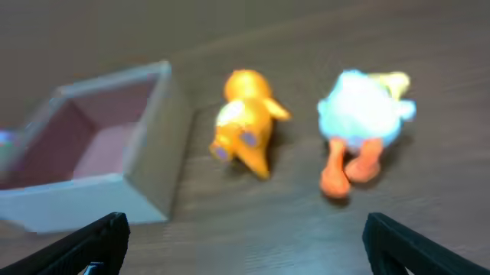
Would a gripper starting at the left edge of the image have more or less risk of hitting the duck plush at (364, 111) than one at the right edge?
Options: more | less
less
Panning which way, right or left, would bring the duck plush through the centre of the view before it exits?
Options: left | right
right
